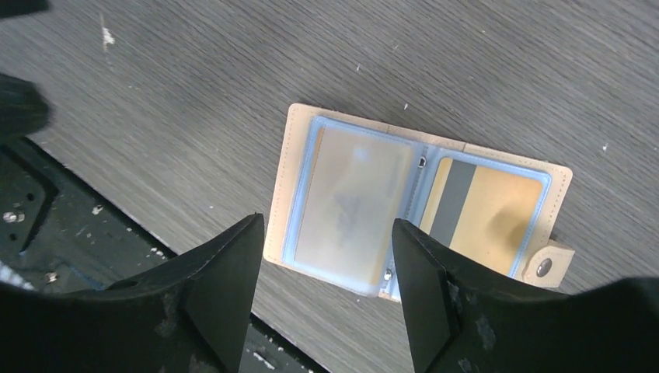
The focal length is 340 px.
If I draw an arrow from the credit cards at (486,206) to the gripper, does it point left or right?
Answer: left
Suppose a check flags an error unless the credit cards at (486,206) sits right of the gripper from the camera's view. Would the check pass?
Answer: yes
